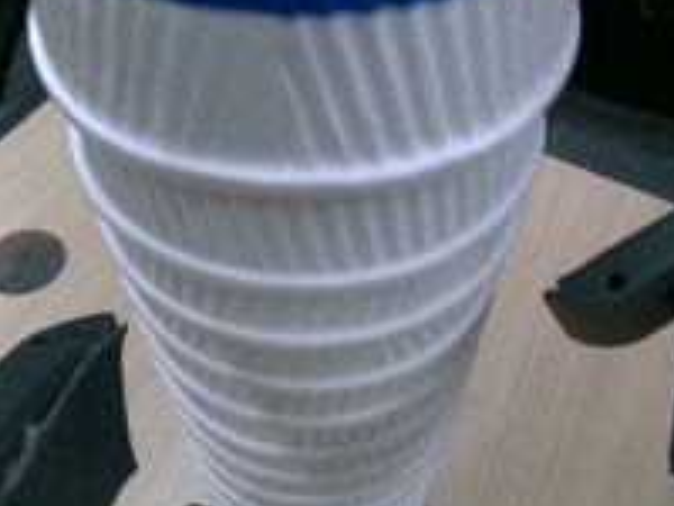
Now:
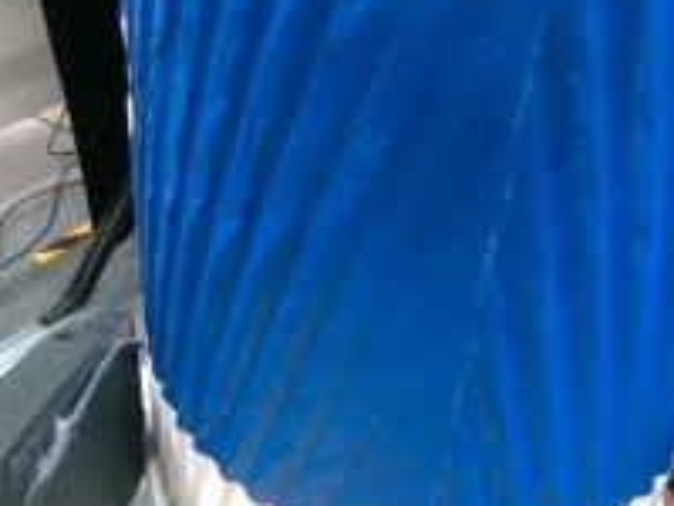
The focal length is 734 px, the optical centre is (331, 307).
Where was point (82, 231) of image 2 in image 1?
out of view
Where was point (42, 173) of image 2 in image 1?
out of view
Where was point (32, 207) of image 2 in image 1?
out of view
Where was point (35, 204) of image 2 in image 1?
out of view
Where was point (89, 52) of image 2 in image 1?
out of view
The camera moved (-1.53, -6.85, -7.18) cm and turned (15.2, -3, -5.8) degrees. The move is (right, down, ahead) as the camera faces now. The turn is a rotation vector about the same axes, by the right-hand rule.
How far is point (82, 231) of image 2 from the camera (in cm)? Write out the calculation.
Match in image 1: out of view, so can't triangulate
Depth by eye ≈ 189.0 cm
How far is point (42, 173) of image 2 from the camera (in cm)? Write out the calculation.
Match in image 1: out of view, so can't triangulate
Depth by eye ≈ 206.6 cm
